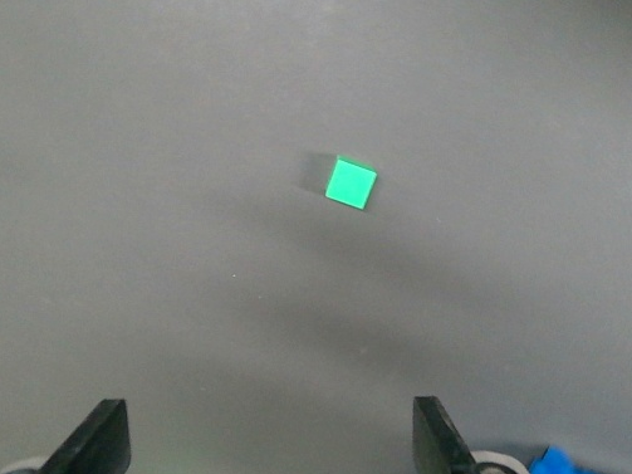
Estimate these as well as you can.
Identify the one closer to the camera: the spot at column 179, row 436 or the spot at column 102, row 5. the spot at column 102, row 5
The spot at column 50, row 43 closer than the spot at column 9, row 361? yes
From where the camera is, is the spot at column 214, row 358 the more distant one compared to the spot at column 313, row 29? yes
Estimate how far from the lens the spot at column 177, row 55 is. I need it in inches. 17.3 in
Measure the straight-line distance from the spot at column 102, row 5 to the spot at column 50, row 43. I need it in inches. 2.4 in
